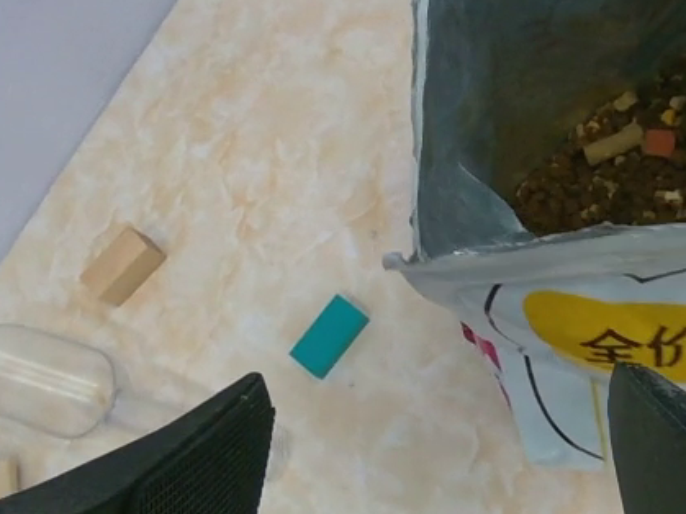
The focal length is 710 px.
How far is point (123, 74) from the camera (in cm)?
56.8
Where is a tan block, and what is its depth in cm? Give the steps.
Location: (126, 262)
Opposite edges: (95, 296), (148, 239)
Apparent size = √((148 − 95)² + (296 − 239)²) = 78 px
Actual size ≈ 5.4 cm
Depth = focal length × actual size / apparent size = 710 × 5.4 / 78 = 49.2 cm
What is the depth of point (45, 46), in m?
0.502
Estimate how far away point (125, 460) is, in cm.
9.6
